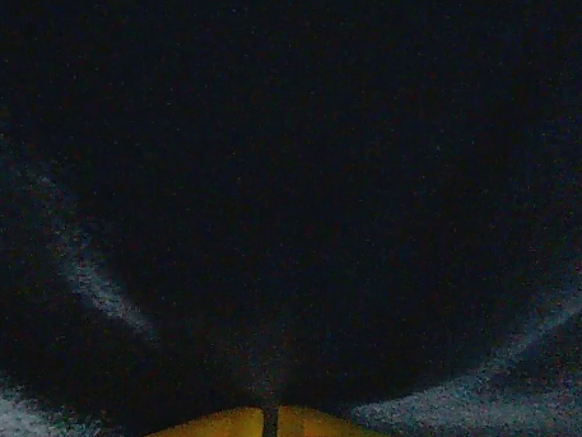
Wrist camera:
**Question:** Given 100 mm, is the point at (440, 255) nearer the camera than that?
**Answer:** yes

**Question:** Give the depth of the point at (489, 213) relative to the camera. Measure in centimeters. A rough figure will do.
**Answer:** 8 cm

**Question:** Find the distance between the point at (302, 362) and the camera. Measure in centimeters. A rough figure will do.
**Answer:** 8 cm

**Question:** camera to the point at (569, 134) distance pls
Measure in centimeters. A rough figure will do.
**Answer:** 7 cm

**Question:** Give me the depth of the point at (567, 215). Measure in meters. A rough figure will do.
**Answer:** 0.08 m

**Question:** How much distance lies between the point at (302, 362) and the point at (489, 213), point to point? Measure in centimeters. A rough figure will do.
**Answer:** 4 cm

